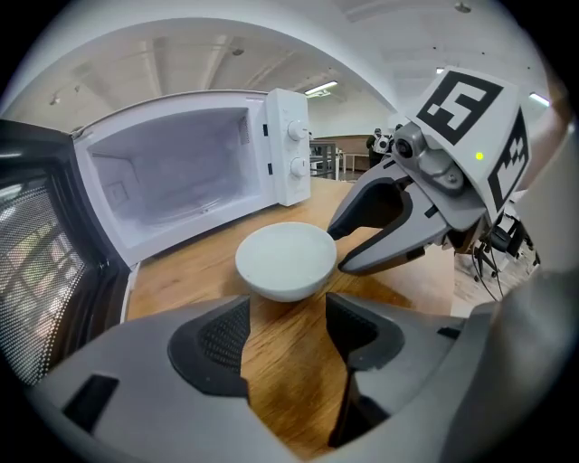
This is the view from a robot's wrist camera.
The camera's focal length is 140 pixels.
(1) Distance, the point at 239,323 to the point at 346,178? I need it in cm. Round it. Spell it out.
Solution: four hundred twenty-six centimetres
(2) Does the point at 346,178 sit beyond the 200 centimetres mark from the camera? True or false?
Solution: true
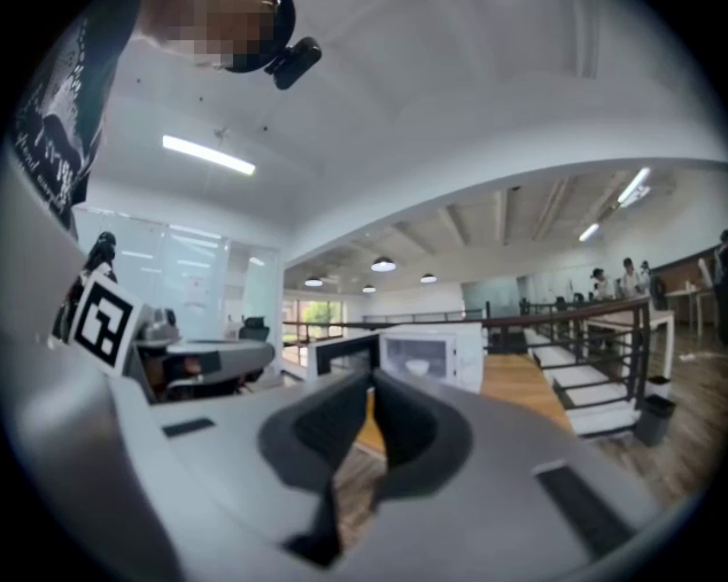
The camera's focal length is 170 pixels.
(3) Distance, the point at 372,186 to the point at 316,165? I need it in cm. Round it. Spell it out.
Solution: one hundred fifty-five centimetres
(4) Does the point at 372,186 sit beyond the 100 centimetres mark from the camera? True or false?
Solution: true
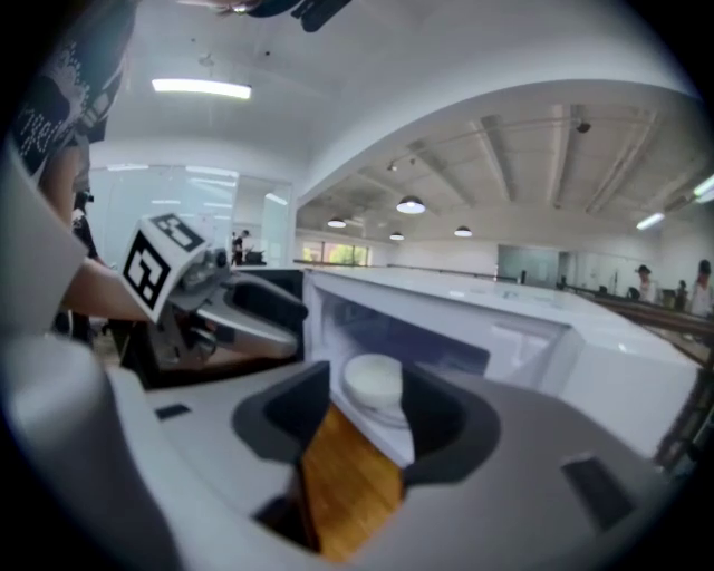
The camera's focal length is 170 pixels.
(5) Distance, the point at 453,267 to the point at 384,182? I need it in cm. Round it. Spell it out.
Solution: three hundred twenty centimetres
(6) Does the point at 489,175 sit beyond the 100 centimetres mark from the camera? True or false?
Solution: true
